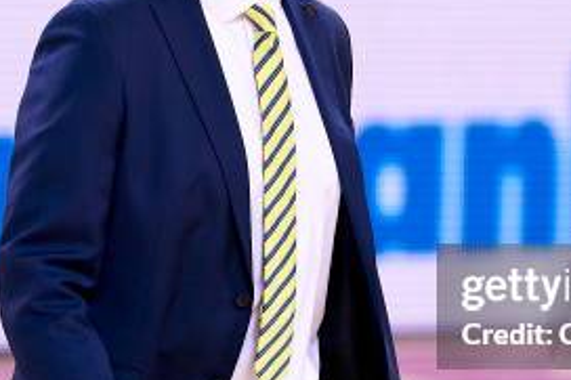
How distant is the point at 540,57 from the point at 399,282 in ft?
2.81

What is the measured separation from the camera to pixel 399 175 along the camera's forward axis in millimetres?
16107

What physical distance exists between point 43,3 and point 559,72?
1.59 meters

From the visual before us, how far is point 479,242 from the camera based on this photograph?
16123 millimetres

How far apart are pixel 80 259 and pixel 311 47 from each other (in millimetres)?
834

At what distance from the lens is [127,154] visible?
7001 mm

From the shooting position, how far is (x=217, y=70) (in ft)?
23.7

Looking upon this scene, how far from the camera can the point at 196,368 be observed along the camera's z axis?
713 cm

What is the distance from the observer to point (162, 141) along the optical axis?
278 inches

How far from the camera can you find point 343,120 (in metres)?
7.53

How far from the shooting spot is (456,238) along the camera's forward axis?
16076 millimetres

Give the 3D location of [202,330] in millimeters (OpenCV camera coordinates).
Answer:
(-108, 184, 7131)

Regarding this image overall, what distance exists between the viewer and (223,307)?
23.5ft

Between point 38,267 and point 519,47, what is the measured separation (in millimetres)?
9964

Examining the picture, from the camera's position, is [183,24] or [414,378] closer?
[183,24]

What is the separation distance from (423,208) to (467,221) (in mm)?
138

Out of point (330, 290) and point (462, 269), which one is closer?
point (330, 290)

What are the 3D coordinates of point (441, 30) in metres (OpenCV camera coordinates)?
(0.48, -0.49, 16.81)

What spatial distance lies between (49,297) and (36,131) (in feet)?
0.77

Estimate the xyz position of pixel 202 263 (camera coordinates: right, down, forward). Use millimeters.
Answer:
(-108, 96, 7130)

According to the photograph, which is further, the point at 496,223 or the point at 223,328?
the point at 496,223
